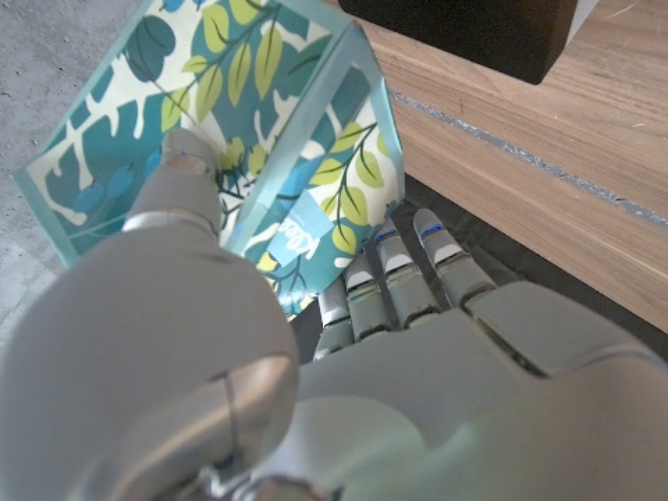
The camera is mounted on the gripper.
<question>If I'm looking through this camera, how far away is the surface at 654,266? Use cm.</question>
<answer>33.3 centimetres.</answer>
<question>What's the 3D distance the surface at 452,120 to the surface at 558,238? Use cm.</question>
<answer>23.5 centimetres.</answer>
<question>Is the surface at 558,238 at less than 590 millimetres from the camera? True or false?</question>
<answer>True.</answer>
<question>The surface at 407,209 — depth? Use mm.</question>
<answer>693 millimetres.</answer>
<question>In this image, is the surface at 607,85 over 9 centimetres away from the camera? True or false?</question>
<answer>True.</answer>
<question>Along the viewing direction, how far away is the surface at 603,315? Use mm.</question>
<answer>478 millimetres.</answer>
